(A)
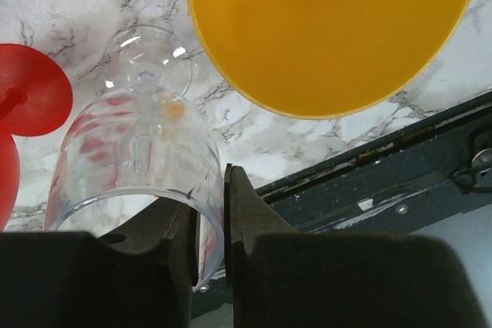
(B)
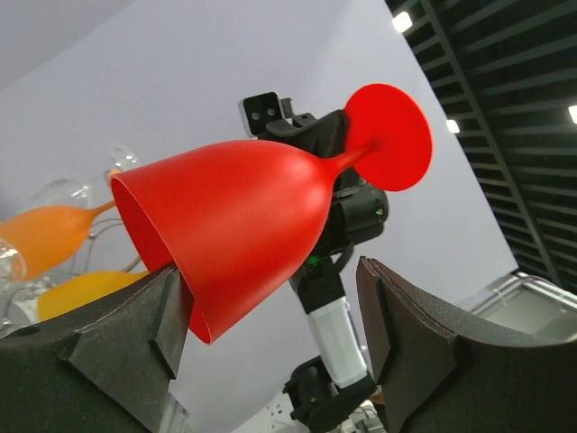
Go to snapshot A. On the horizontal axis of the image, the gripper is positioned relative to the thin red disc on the right.
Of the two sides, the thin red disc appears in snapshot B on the right.
